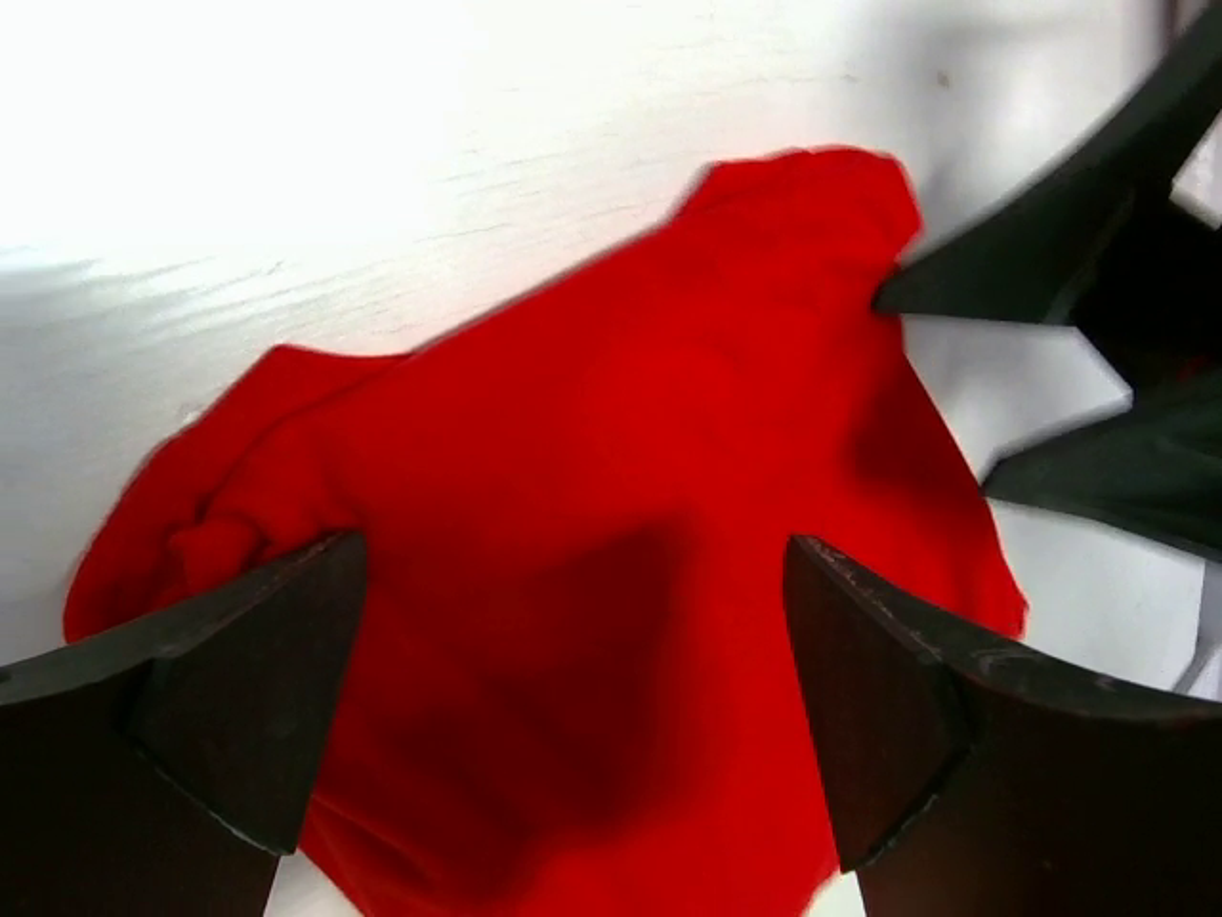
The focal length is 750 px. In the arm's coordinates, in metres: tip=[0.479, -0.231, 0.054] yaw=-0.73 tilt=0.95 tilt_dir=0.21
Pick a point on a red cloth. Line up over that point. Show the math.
Red cloth: pixel (575, 482)
Spot straight below the gripper: (510, 528)
Error right in the picture ~ 0.017 m
Error up in the picture ~ 0.008 m
Picture right, in the arm's axes = (cos(yaw), sin(yaw)) = (cos(-0.73), sin(-0.73)) = (0.745, -0.667)
Picture up, in the arm's axes = (-sin(yaw), cos(yaw)) = (0.667, 0.745)
Move = error right * picture right + error up * picture up = 0.017 * (0.745, -0.667) + 0.008 * (0.667, 0.745) = (0.018, -0.005) m
Goal = tip + move = (0.479, -0.231) + (0.018, -0.005) = (0.497, -0.236) m
Distance to move = sqrt(0.018**2 + (-0.005)**2) = 0.019 m
Lined up before the move (within 0.02 m)? 0.019 < 0.02, so yes
